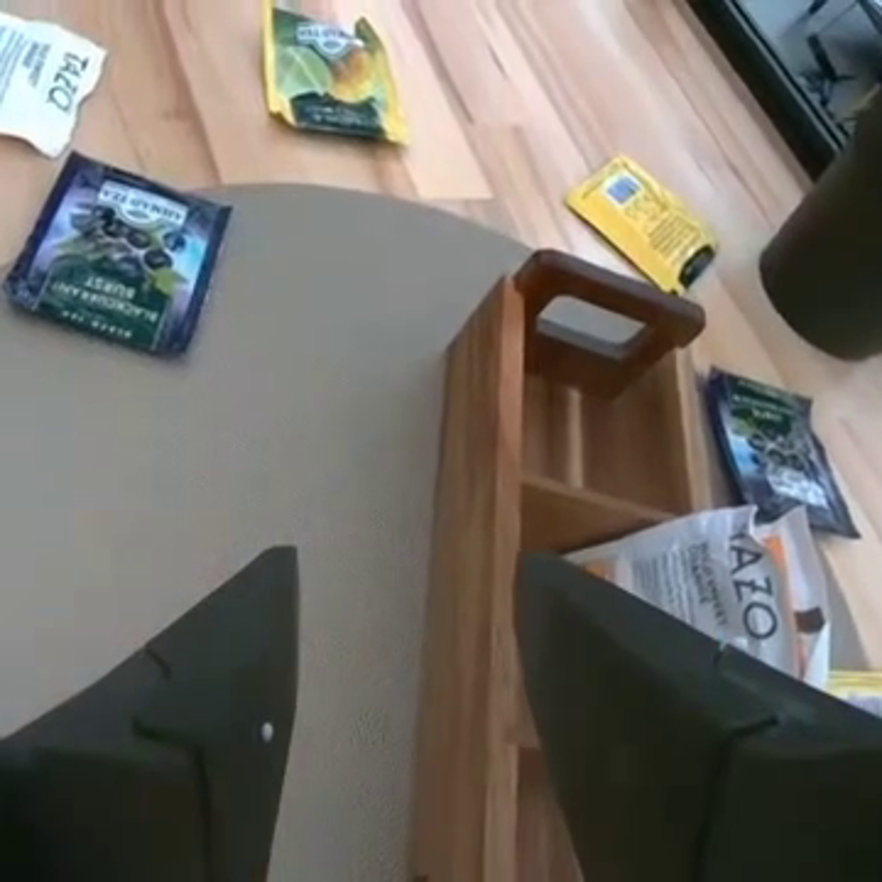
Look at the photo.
(1) If I wanted my jaws lined up with the yellow packet at (618, 199), how far would I slide sideways?
Options: right 0.129 m | left 0.129 m
Solution: right 0.129 m
(2) How far ahead along the tool axis is the yellow packet at (618, 199) from the TCP?
Options: 0.628 m | 0.327 m
Solution: 0.327 m
(3) What vertical correction in the tool frame aligns the tool tip with the yellow packet at (618, 199)?
Options: up 0.031 m | down 0.031 m
Solution: up 0.031 m
